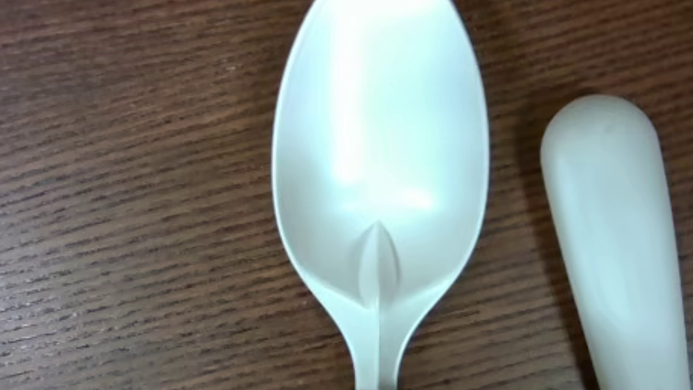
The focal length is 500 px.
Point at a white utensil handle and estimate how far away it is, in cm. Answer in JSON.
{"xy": [600, 145], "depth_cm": 9.0}
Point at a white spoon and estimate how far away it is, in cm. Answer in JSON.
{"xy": [381, 118], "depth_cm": 8.9}
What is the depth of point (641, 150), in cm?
9.1
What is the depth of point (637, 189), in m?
0.09
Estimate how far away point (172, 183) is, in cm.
9.8
